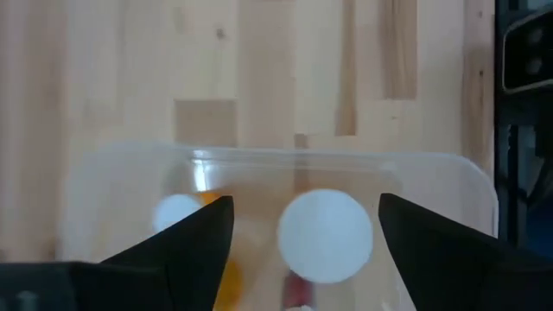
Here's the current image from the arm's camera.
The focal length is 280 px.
fingertip offset to the round white cap at (326, 235) ... 1 centimeter right, 2 centimeters down and 1 centimeter forward.
